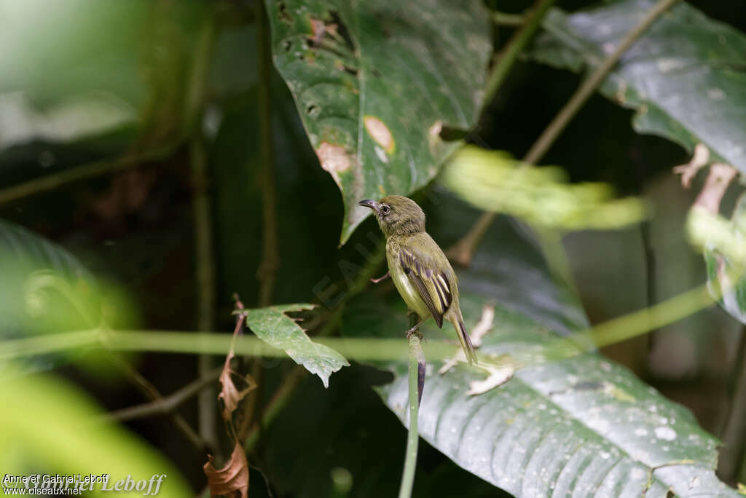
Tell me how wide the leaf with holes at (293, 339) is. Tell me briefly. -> My estimate is 0.030 m.
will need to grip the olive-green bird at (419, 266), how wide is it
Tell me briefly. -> Best guess: 0.029 m.
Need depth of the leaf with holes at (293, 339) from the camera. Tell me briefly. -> Close to 0.501 m.
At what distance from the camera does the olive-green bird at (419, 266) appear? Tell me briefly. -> 0.463 m, roughly.
